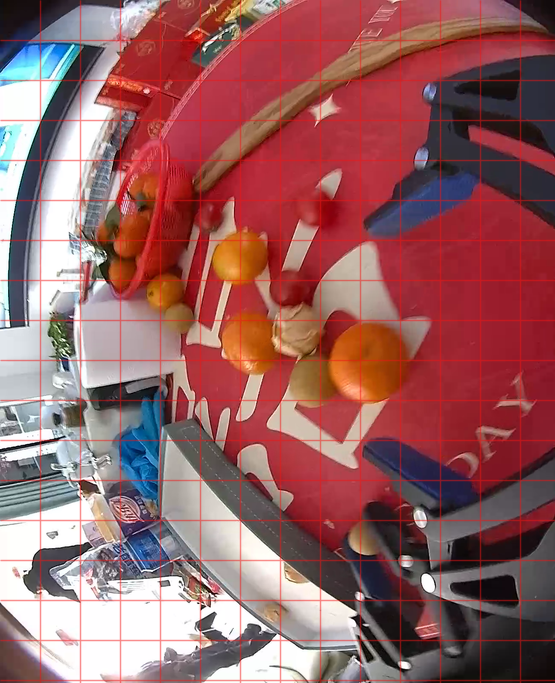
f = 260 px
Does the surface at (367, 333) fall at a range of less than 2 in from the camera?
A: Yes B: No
B

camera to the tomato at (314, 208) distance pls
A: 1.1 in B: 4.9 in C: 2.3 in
B

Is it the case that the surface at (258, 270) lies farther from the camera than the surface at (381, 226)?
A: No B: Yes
B

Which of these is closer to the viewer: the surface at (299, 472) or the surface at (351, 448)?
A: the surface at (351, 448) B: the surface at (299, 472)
A

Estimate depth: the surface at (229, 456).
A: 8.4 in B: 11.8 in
A

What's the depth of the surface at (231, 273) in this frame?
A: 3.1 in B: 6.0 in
B

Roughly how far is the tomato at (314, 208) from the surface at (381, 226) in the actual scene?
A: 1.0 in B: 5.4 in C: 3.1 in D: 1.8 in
D

